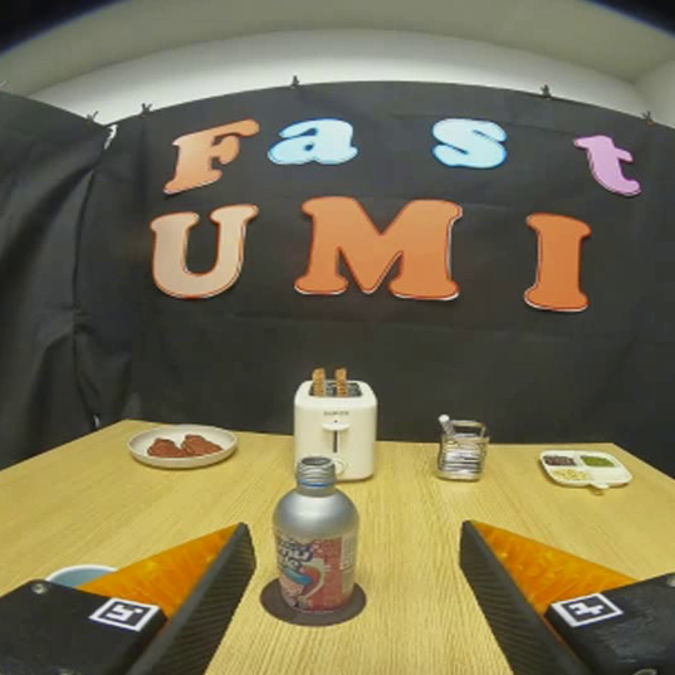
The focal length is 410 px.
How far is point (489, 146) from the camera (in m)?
0.843
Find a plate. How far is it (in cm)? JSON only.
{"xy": [174, 433], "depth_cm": 88.6}
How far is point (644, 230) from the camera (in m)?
0.786
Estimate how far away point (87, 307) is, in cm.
105.8
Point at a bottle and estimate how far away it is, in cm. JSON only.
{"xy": [313, 521], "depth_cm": 32.1}
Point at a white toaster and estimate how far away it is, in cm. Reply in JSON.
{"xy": [336, 420], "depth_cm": 67.9}
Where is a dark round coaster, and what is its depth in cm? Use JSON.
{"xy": [308, 619], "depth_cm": 33.4}
